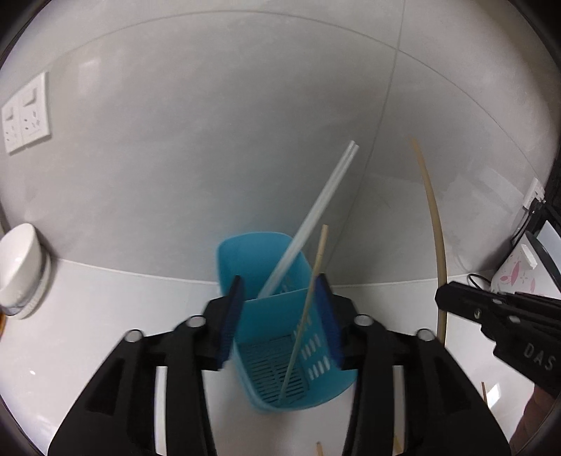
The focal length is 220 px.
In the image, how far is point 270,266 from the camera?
0.224 m

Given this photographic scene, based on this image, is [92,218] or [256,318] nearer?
[256,318]

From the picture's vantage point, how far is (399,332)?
271 millimetres

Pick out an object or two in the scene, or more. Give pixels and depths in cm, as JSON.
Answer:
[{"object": "blue basket", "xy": [281, 336], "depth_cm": 23.0}]

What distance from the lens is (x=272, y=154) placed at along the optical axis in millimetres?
192

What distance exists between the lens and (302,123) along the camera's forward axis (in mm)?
173

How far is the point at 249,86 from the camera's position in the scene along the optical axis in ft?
0.490

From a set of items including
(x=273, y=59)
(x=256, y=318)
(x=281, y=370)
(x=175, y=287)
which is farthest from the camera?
(x=175, y=287)

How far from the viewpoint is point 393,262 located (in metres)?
0.307

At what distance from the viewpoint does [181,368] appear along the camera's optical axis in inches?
2.04

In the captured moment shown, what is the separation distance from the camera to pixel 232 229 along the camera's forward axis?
246 millimetres

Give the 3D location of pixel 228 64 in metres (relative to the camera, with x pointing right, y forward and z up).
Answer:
(-0.041, 0.134, 0.136)

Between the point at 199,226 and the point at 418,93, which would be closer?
the point at 418,93

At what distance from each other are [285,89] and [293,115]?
0.082 ft

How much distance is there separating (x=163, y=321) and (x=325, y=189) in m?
0.263

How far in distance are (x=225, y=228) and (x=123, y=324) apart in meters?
0.208

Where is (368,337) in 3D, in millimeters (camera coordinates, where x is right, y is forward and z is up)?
(33, 67, -39)

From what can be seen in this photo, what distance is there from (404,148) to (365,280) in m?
0.221
